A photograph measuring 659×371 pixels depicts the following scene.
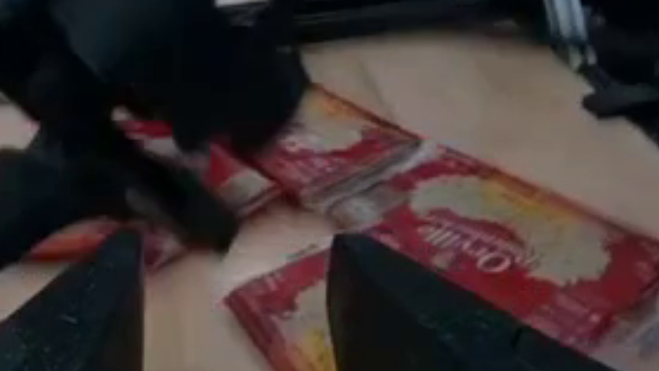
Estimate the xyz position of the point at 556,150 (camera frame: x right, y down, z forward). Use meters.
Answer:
(0.147, -0.025, 0.549)

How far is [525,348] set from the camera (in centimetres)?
7.6

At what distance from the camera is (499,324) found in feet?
0.27

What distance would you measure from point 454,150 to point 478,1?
25.8 cm

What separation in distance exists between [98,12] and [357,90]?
0.44m

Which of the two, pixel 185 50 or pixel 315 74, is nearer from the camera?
pixel 185 50

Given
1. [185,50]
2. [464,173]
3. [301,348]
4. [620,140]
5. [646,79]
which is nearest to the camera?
[185,50]

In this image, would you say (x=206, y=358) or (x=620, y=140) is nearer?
(x=206, y=358)

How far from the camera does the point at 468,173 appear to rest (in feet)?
1.64

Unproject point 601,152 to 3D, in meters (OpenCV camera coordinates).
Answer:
(0.174, -0.023, 0.545)

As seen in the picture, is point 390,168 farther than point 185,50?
Yes

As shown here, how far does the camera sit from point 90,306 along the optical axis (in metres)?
0.08

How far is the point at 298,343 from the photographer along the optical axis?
385mm

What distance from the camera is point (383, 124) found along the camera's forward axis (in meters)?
0.55

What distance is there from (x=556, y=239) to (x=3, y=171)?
308 millimetres

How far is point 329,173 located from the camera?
0.50 m

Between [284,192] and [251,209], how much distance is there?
0.083 feet

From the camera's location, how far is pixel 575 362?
74 mm

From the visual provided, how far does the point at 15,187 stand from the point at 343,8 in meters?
0.54

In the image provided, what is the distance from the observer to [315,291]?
414mm

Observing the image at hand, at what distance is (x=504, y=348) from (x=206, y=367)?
33.1 centimetres

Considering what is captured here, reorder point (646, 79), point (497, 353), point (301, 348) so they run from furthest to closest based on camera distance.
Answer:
1. point (646, 79)
2. point (301, 348)
3. point (497, 353)

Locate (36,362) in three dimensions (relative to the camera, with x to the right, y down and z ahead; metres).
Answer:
(-0.025, 0.016, 0.064)
